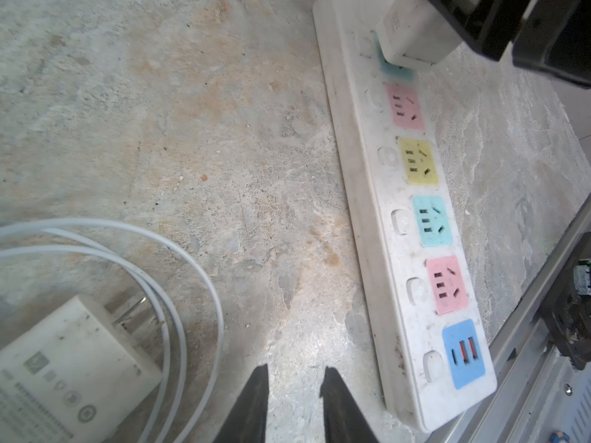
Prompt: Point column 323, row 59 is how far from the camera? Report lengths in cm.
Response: I'd estimate 21.1 centimeters.

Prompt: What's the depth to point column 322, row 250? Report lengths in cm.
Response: Point column 322, row 250 sits about 17.0 centimeters away.

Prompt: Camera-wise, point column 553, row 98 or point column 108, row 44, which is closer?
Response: Point column 108, row 44 is closest.

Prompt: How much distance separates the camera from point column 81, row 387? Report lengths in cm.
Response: 8.4 centimeters or so.

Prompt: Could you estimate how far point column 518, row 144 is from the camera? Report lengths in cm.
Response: Close to 33.6 centimeters.

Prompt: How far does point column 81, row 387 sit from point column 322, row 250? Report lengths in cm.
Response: The distance is about 13.1 centimeters.

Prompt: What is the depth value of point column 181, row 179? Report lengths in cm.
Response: Point column 181, row 179 sits about 14.3 centimeters away.

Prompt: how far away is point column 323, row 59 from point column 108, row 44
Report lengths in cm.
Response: 14.7 centimeters

